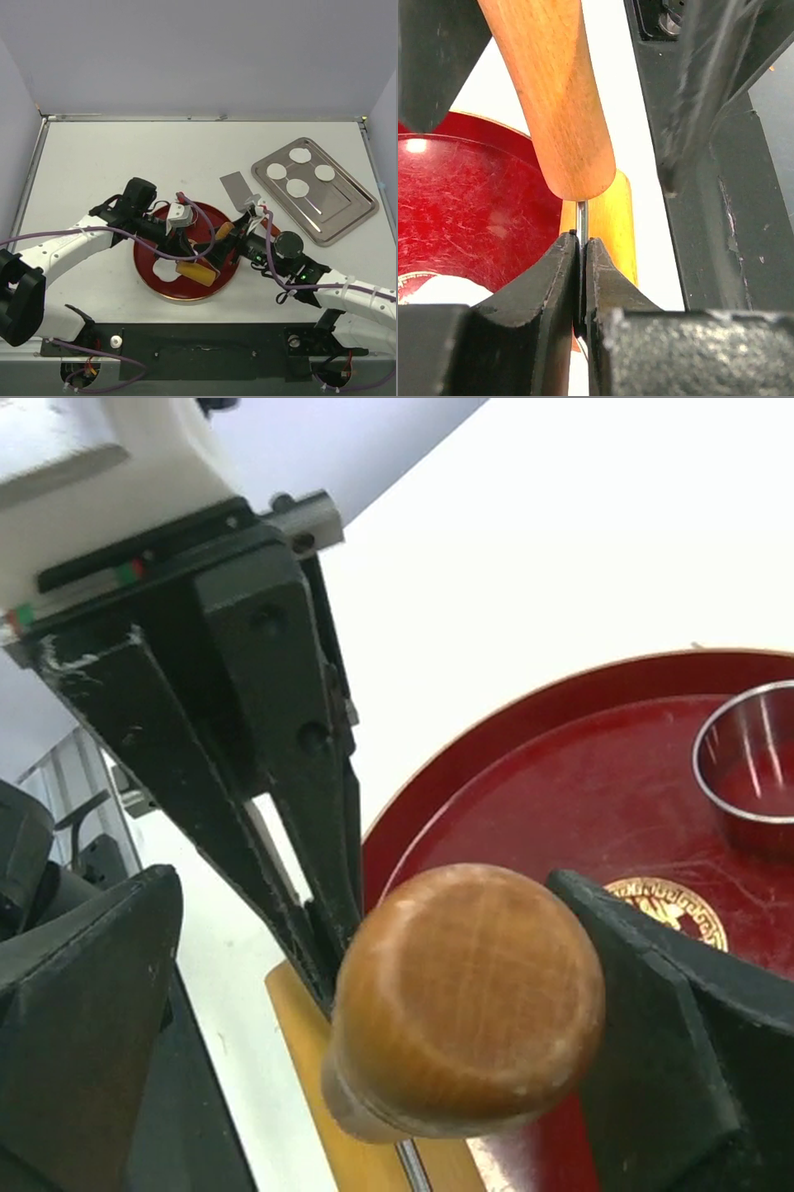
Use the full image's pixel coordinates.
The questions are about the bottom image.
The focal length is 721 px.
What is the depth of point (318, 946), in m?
0.195
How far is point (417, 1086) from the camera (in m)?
0.079
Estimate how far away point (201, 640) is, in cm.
16.6
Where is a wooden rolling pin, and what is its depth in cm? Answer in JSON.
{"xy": [465, 994], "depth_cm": 8.1}
